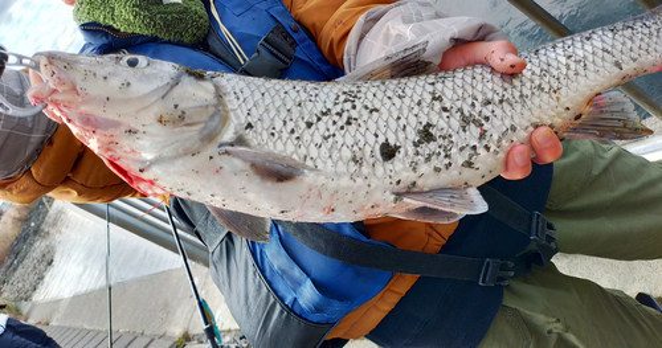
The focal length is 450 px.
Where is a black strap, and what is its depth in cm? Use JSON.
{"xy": [440, 262], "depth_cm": 57.4}
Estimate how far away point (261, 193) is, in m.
0.465
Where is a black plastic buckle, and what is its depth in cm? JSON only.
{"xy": [272, 54], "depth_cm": 56.7}
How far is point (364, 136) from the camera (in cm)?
48.0
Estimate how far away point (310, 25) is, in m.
0.663
